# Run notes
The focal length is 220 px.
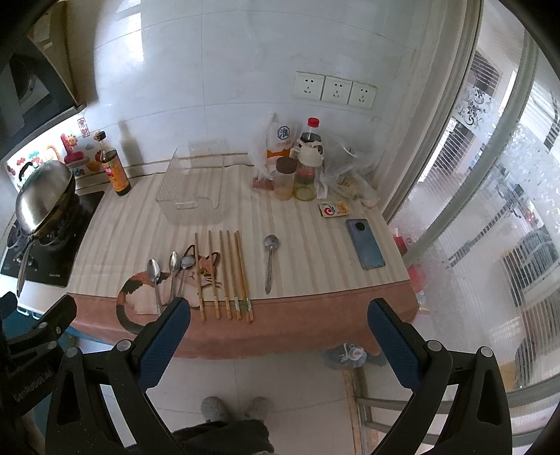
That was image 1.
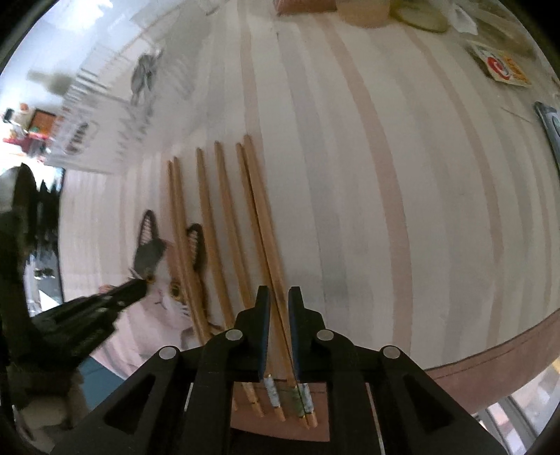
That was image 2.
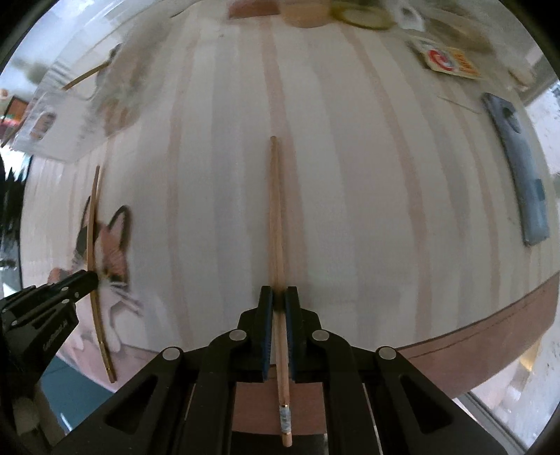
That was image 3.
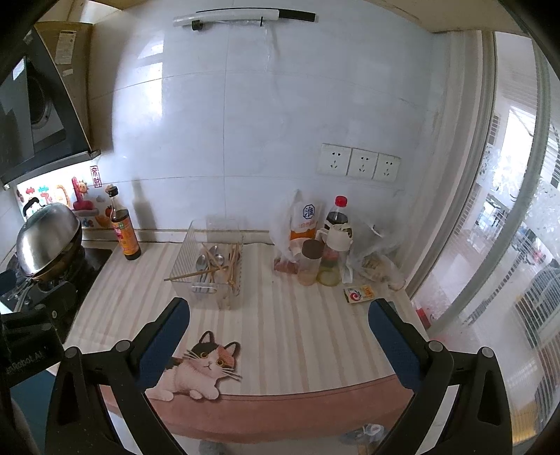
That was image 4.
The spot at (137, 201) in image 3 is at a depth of 16.4 centimetres.
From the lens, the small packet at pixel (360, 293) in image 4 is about 55.0 centimetres away.
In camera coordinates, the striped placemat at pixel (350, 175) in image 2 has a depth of 12.5 centimetres.
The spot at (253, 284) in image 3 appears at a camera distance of 14.5 centimetres.
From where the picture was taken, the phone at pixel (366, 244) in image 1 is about 54.5 centimetres away.
